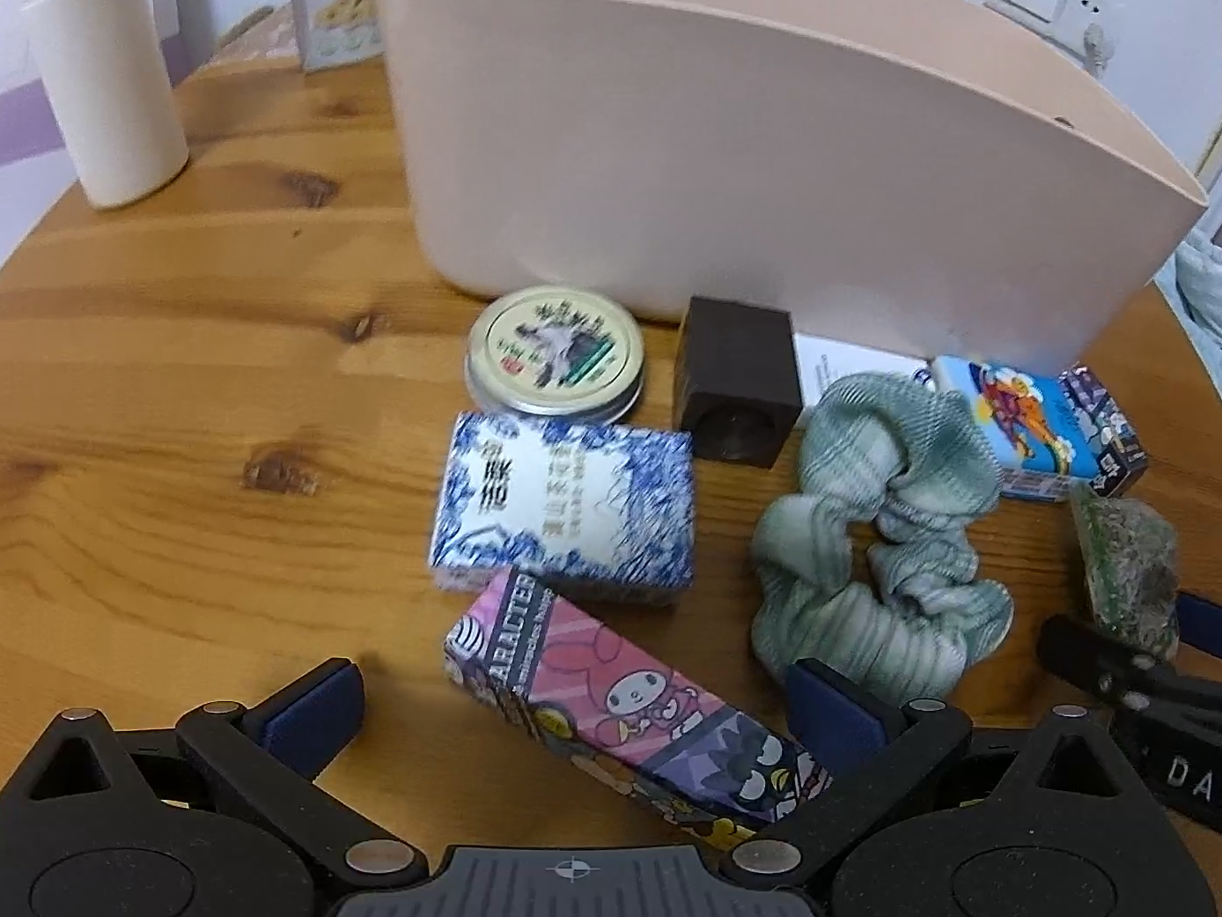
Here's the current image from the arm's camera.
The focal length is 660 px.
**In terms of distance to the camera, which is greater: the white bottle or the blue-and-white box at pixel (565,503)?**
the white bottle

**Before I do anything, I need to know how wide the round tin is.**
about 5.2 centimetres

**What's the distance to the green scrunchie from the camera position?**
about 18.5 centimetres

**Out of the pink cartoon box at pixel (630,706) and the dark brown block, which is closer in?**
the pink cartoon box

